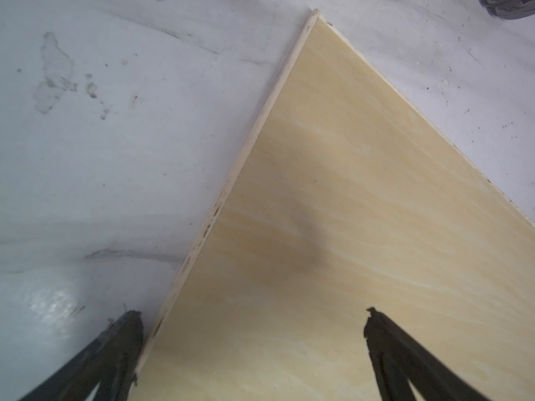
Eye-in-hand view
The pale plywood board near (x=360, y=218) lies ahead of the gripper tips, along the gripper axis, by 50 millimetres.
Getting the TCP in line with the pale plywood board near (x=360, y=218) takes 59 millimetres to the right and 18 millimetres up.
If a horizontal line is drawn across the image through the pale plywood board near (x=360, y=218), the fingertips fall below it.
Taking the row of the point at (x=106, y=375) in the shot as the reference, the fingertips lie above it.
